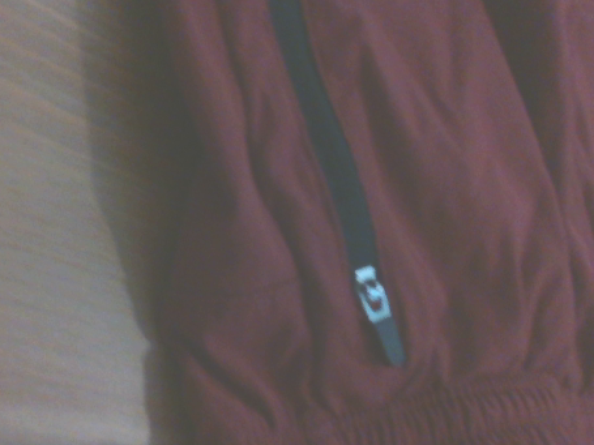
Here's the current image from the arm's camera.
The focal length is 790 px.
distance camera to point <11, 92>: 14.5 cm
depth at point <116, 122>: 16.1 cm
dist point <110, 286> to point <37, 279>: 1.5 cm
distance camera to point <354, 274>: 17.1 cm
